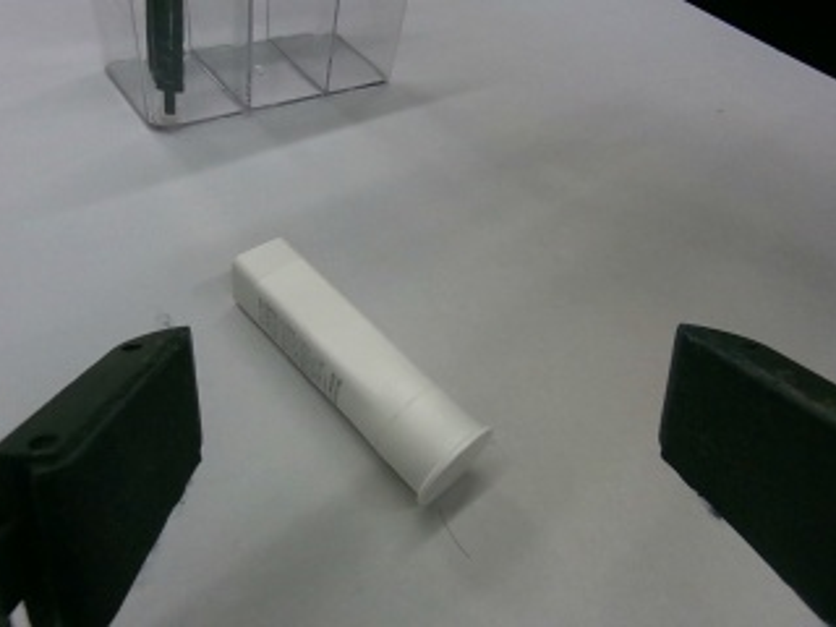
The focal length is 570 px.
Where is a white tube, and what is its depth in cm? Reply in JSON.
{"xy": [356, 385], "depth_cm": 14.9}
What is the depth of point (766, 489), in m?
0.075
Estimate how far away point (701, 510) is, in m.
0.165
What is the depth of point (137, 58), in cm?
21.1
